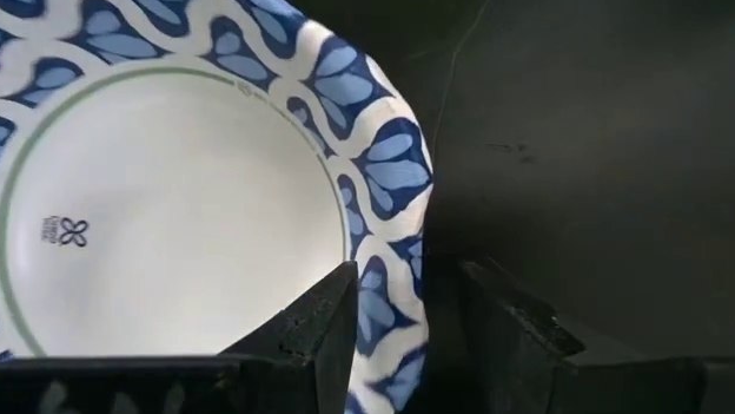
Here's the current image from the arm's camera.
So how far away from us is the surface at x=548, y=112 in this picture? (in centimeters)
about 14.4 centimeters
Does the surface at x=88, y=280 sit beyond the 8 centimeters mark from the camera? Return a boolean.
true
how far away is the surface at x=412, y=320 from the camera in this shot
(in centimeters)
about 10.4 centimeters
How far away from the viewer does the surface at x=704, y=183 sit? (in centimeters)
about 14.5 centimeters
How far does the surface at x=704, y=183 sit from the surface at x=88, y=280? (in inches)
about 9.5 inches
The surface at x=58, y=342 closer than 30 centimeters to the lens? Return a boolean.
true
